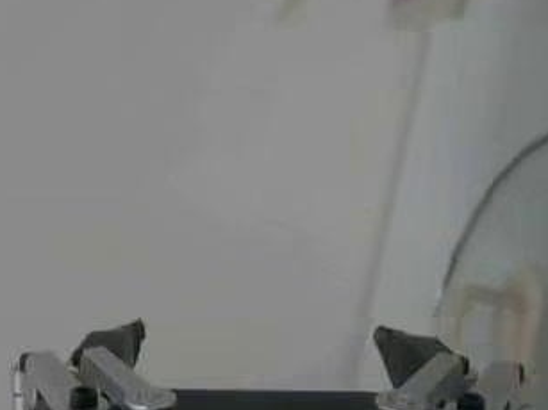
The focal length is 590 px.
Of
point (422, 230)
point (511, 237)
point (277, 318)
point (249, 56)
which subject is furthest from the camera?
point (277, 318)

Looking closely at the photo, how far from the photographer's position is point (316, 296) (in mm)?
619

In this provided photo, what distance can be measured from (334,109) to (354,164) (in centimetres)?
5.9

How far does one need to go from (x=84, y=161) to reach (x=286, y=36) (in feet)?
0.756

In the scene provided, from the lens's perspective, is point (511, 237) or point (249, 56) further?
point (249, 56)

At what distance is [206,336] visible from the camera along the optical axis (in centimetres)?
61.2

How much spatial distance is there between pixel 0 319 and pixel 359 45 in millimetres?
452

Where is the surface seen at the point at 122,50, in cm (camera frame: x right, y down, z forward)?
(-14.5, -14.6, 54.7)

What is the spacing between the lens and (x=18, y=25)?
52.8 cm

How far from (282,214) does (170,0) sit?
235 millimetres

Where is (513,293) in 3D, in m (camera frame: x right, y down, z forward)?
(0.123, 0.045, 0.311)

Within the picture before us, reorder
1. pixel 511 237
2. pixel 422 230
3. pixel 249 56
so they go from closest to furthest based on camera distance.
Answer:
pixel 511 237
pixel 422 230
pixel 249 56

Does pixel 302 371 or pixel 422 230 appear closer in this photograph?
pixel 422 230

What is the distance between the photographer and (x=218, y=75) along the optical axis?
56.4 centimetres

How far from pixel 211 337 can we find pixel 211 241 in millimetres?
103

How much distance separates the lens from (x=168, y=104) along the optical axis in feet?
1.846

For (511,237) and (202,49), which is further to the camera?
(202,49)

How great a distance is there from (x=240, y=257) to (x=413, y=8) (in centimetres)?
38.2

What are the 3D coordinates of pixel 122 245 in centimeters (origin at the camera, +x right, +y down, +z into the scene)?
(-15.3, 4.0, 58.3)

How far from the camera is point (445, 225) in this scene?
0.481 m

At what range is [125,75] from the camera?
1.810 feet

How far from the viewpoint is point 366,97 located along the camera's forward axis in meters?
0.587

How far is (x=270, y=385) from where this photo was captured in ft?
2.073
